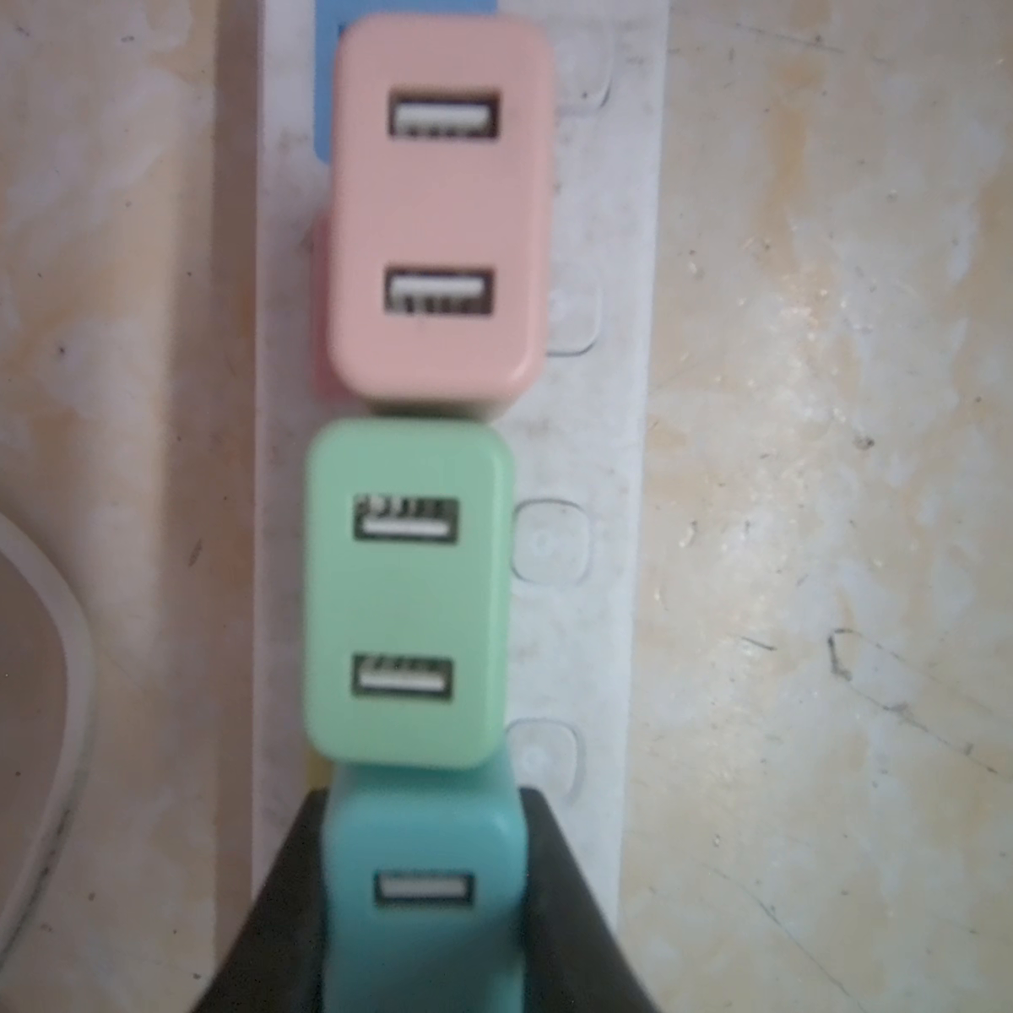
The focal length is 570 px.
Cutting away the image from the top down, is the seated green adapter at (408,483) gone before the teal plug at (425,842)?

yes

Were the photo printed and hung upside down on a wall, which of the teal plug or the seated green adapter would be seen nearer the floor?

the seated green adapter

